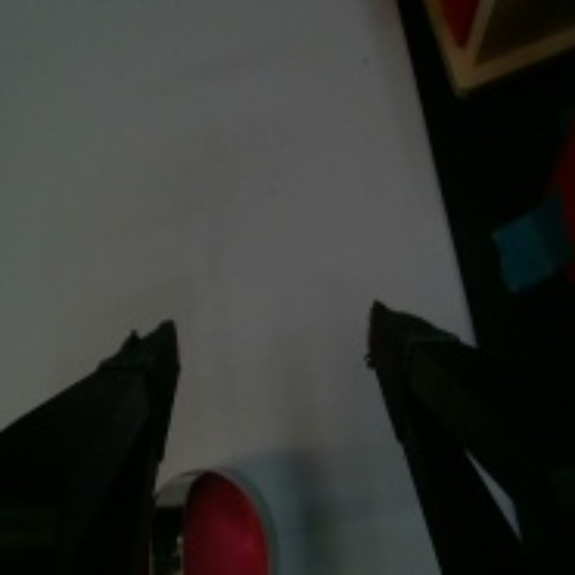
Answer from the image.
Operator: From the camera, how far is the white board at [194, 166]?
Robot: 9.8 inches
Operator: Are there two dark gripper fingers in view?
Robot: Yes, two.
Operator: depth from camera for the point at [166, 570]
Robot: 5.9 inches
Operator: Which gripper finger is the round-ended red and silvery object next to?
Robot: It is next to the left gripper finger.
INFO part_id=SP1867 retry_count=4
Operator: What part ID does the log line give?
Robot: The log line gives the part ID SP1867.
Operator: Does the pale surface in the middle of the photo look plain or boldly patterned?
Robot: It looks plain, with only faint shadows on it.
